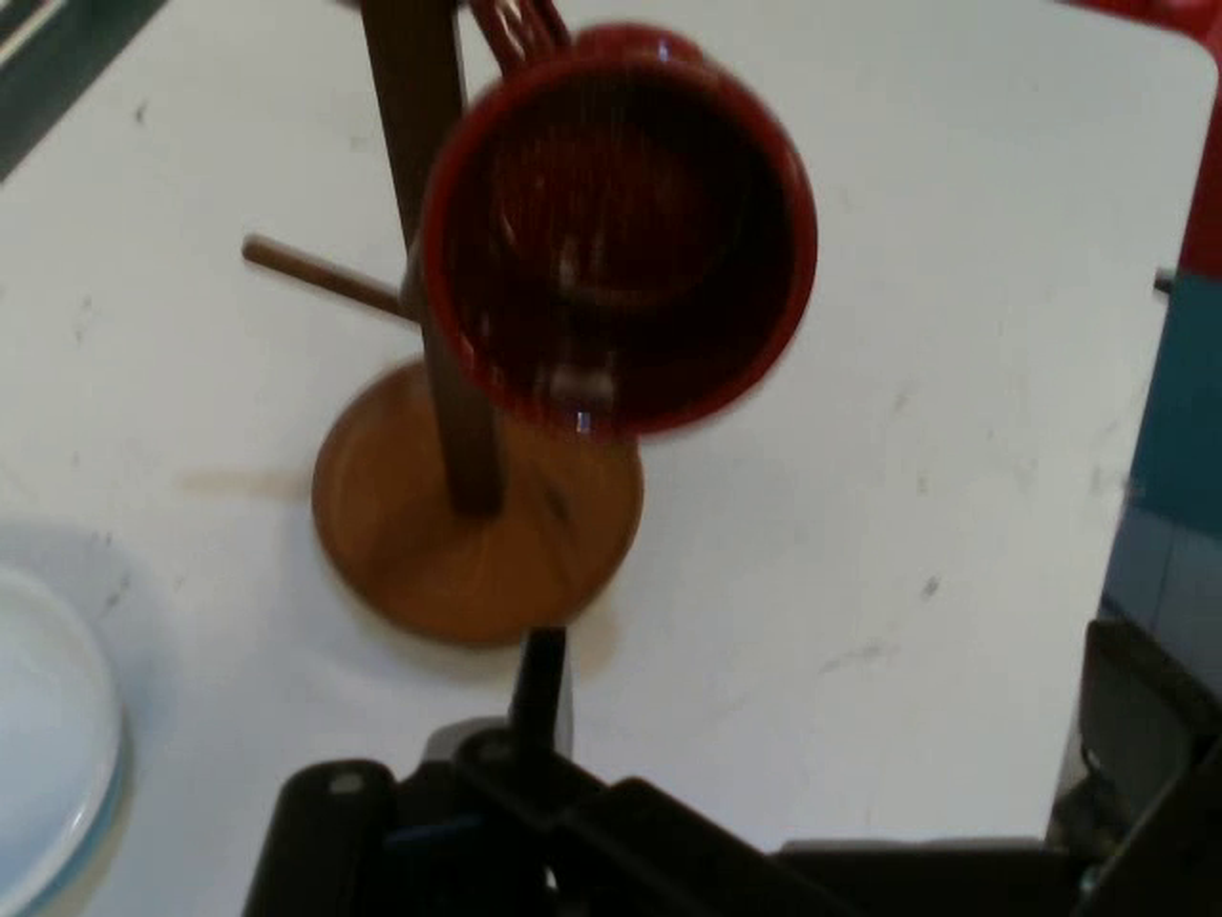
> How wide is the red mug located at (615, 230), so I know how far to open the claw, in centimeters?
About 10.0 centimeters, judging by the image.
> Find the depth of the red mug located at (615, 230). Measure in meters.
Somewhere near 0.357 meters.
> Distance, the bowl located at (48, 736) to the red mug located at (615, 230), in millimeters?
Just about 313 millimeters.
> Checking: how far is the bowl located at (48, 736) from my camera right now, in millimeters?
It's 469 millimeters away.
